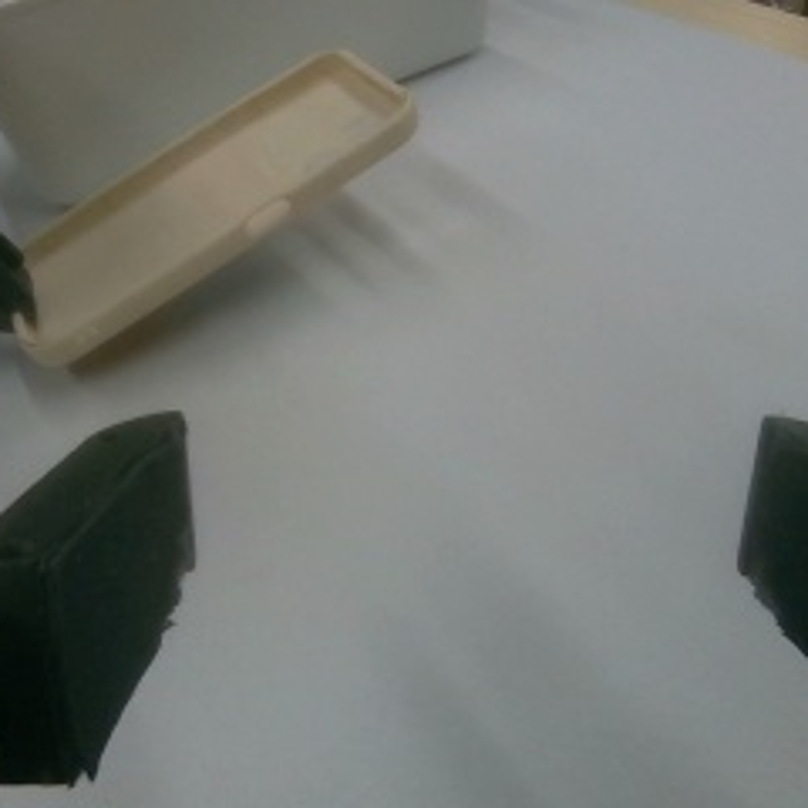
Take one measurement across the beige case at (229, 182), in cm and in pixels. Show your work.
Physical span ≈ 17.1 cm
Endpoints: (13, 326), (386, 78)
Apparent span = sqrt((386 - 13)^2 + (326 - 78)^2) = 448 px
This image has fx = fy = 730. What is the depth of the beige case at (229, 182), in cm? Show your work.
Depth = focal length * physical span / apparent span = 730 * 17.1 / 448 = 27.9 cm
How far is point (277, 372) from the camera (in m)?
0.263
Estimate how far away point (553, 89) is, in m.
0.385
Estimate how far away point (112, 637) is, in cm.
7.4
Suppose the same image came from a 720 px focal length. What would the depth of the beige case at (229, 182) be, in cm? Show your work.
Depth = focal length * physical span / apparent span = 720 * 17.1 / 448 = 27.5 cm
